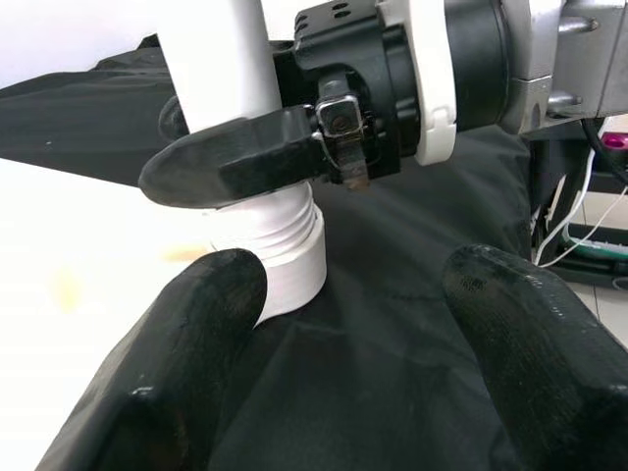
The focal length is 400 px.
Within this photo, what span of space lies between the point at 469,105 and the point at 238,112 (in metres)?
0.074

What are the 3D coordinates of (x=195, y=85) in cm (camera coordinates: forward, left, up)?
(12.8, 3.9, 4.8)

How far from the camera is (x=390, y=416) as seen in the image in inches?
6.21

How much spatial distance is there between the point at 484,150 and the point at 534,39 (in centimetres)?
21.5

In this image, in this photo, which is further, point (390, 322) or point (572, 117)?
point (390, 322)

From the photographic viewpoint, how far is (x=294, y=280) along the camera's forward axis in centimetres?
18.8

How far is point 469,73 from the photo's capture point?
0.390 ft

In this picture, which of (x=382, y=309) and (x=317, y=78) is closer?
(x=317, y=78)

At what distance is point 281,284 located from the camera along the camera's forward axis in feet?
0.605

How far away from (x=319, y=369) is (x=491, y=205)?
0.163 metres

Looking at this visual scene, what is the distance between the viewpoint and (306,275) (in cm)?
19.1

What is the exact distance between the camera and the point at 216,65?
12.3 cm

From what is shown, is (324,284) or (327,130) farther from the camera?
(324,284)

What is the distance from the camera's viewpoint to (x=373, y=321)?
0.194m

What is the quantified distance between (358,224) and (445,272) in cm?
15.4

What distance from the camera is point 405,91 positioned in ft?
0.389

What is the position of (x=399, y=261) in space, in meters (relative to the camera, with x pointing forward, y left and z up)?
(0.225, -0.046, -0.015)

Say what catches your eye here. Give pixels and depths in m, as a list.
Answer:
- threaded collar (280, 246): 0.173 m
